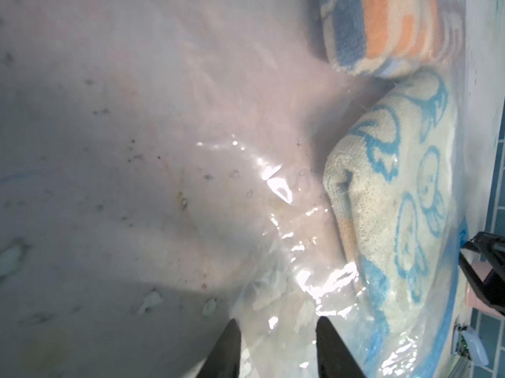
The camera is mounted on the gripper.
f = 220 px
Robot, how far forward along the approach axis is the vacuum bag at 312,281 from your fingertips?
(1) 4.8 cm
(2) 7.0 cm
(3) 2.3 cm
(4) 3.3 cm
(4) 3.3 cm

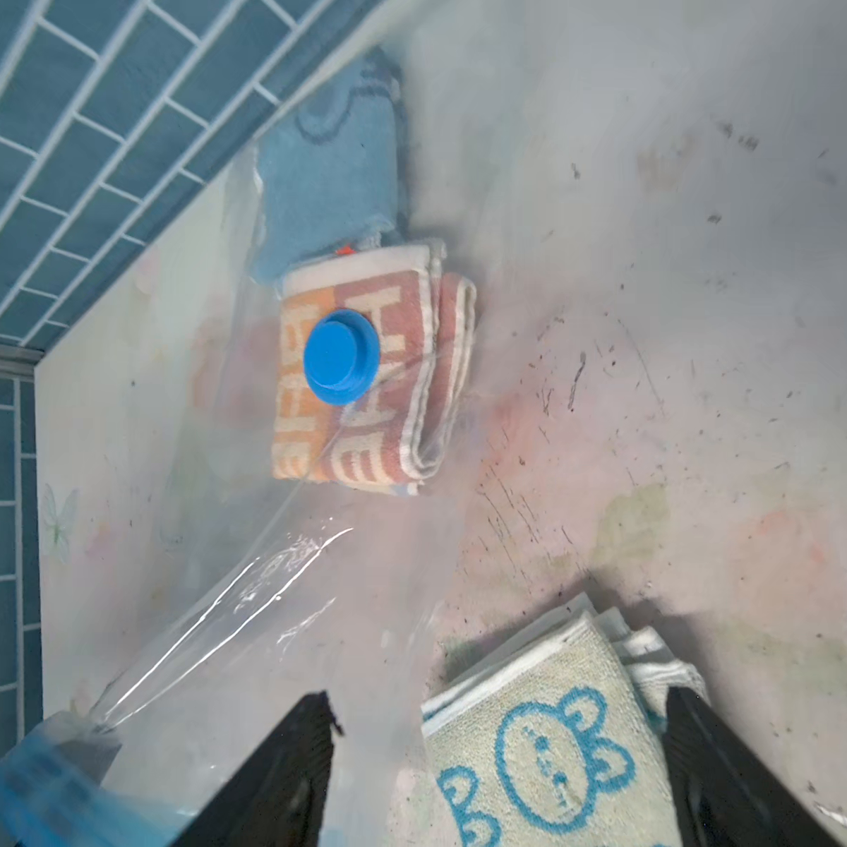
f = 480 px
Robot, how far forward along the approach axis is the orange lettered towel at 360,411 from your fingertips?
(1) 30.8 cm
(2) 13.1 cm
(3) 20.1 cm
(3) 20.1 cm

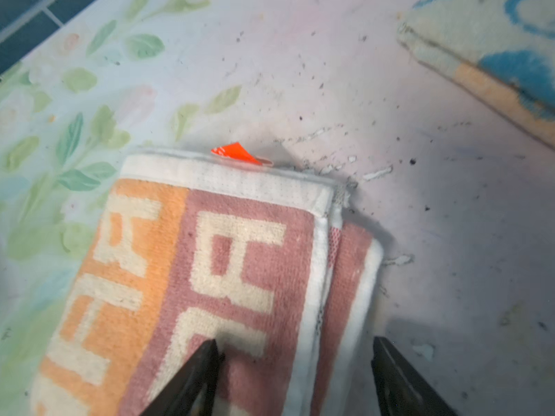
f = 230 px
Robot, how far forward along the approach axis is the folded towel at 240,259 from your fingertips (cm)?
1.9 cm

